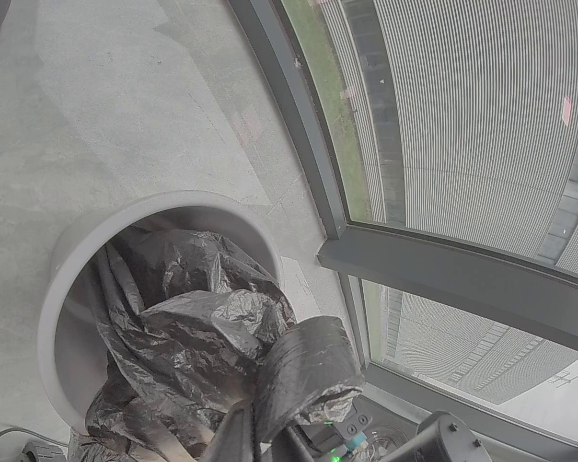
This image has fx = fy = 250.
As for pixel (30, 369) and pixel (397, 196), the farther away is pixel (397, 196).
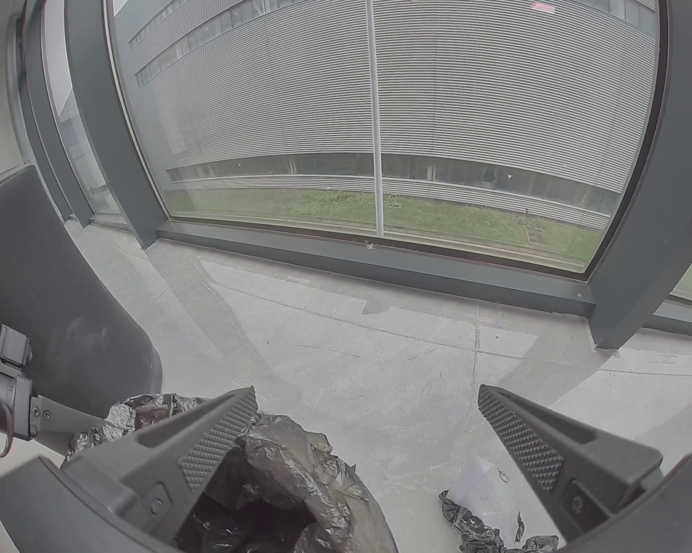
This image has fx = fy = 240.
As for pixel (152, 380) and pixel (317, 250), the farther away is pixel (317, 250).
